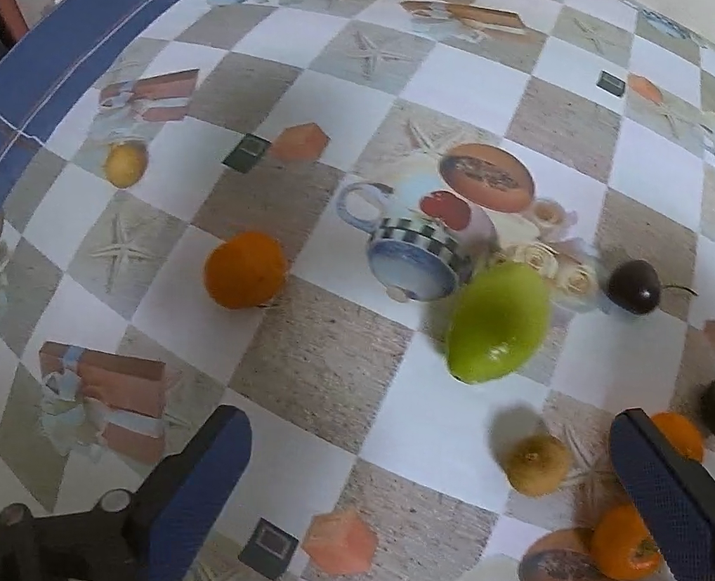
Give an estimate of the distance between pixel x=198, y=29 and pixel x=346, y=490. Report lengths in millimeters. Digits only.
336
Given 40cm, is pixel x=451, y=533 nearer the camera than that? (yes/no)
Yes
